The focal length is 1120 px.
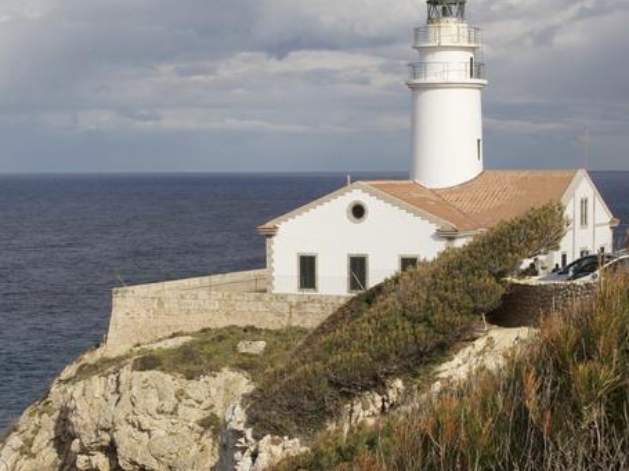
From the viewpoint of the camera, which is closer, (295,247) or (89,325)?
(295,247)

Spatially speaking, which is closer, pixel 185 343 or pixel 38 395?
pixel 185 343

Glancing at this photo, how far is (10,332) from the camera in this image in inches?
2344

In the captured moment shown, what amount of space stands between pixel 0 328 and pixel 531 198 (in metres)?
34.9

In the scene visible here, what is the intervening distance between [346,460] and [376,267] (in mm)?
20203

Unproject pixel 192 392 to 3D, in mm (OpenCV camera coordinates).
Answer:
(-3254, 4222, 29801)

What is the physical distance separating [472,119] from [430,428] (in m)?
30.4

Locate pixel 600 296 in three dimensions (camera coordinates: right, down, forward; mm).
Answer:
(2444, 521, 9507)

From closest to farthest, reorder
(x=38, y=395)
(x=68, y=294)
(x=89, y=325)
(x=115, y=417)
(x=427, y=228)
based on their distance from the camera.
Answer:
1. (x=115, y=417)
2. (x=427, y=228)
3. (x=38, y=395)
4. (x=89, y=325)
5. (x=68, y=294)

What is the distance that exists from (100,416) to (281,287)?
8.80 metres

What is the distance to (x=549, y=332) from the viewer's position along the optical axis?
943 cm

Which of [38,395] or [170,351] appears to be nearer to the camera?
[170,351]

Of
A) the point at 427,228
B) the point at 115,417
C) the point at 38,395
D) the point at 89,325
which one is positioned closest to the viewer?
the point at 115,417

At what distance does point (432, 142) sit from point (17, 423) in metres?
16.6

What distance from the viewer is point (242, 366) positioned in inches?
1218

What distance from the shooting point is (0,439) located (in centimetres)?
3239

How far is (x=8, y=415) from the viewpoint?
142 ft

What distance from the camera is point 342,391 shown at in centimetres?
2097

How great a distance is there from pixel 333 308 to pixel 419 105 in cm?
915

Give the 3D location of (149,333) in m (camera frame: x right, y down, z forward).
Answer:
(-5.17, 3.10, 35.15)

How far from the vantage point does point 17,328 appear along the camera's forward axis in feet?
199

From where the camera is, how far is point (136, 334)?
116 ft

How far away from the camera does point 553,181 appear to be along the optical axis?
37074mm
